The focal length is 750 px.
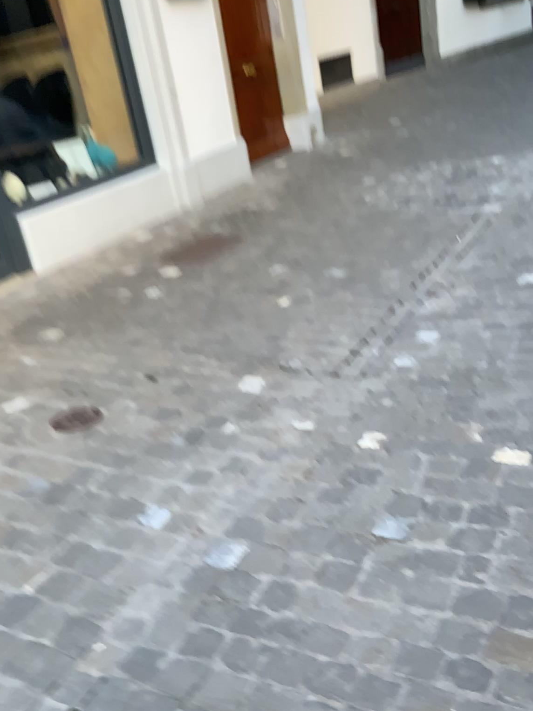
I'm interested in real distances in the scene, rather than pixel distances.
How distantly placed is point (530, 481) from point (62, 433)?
1592 mm

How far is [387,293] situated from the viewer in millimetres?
3443

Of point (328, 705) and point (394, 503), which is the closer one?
point (328, 705)

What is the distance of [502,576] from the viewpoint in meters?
1.69

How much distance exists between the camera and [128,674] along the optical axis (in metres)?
1.65

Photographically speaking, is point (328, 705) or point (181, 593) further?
point (181, 593)

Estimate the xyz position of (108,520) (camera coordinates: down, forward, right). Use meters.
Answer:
(0.48, 2.17, -0.46)

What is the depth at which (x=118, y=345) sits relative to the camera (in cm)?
335

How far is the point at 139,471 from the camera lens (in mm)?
2387

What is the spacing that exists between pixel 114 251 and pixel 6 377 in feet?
5.48

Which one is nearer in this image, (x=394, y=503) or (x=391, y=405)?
(x=394, y=503)

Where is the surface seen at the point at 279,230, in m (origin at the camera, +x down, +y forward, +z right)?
(-0.76, 4.59, 0.08)

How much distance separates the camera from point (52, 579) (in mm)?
1965

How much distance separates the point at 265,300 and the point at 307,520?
171 centimetres

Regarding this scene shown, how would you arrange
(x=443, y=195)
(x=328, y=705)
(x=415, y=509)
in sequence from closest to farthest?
(x=328, y=705)
(x=415, y=509)
(x=443, y=195)

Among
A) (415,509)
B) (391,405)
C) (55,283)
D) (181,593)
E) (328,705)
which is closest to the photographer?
(328,705)

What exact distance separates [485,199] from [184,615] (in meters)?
3.51

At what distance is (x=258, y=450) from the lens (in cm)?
240

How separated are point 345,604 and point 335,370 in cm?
123

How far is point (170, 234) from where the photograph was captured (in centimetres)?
487

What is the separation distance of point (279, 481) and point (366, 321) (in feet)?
3.84

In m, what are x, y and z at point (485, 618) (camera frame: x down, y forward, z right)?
(0.56, 1.59, 0.47)

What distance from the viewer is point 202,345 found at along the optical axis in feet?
10.5
